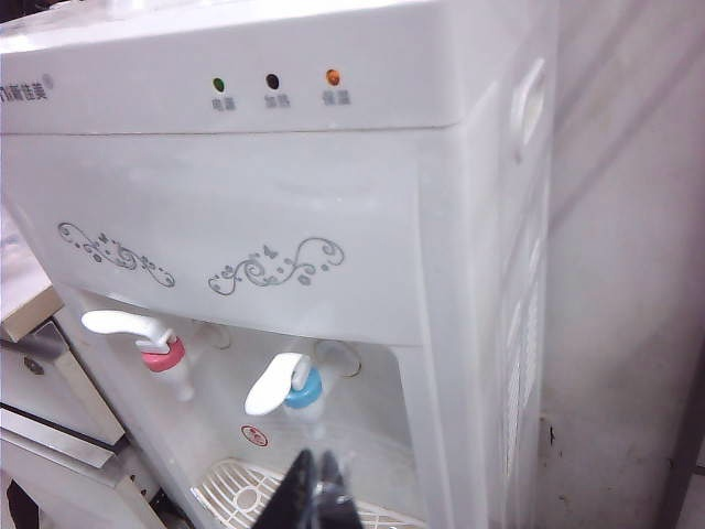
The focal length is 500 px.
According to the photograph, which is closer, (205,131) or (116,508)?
(205,131)

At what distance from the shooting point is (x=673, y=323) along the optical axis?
0.428 metres

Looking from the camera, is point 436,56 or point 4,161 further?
point 4,161

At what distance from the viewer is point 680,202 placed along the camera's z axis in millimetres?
376

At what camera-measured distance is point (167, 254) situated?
247 mm

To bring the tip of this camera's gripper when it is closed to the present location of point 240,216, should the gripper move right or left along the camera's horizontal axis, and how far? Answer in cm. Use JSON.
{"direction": "left", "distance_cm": 4.0}

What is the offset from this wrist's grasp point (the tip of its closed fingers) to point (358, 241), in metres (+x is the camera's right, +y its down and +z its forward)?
(0.009, -0.045, 0.091)

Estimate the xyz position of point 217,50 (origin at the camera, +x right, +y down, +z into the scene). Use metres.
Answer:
(-0.047, -0.070, 0.166)

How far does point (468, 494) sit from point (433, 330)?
11.2 cm

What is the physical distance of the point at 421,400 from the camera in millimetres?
222

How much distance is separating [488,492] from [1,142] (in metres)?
0.314

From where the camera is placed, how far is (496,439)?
0.279 meters

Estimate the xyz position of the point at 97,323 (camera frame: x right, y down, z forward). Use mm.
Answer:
(-161, 37, 310)

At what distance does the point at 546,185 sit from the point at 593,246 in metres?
0.080

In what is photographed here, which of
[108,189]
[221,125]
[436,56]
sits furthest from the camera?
[108,189]

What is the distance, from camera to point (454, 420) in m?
0.227

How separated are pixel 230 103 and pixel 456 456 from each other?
0.186m

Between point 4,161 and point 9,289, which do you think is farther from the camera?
point 9,289

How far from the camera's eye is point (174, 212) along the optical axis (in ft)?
0.736

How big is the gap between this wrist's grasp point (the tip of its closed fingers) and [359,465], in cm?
25.6

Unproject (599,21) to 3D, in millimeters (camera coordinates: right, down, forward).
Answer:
(160, -160, 334)

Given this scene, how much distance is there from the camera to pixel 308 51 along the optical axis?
153mm

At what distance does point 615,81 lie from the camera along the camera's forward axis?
0.350m

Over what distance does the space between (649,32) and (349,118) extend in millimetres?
276

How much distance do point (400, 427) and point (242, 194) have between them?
13.7 cm

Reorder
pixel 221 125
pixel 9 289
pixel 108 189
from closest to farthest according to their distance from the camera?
pixel 221 125, pixel 108 189, pixel 9 289

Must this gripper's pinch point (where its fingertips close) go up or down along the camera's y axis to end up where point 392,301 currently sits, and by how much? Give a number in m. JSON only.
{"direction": "up", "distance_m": 0.022}
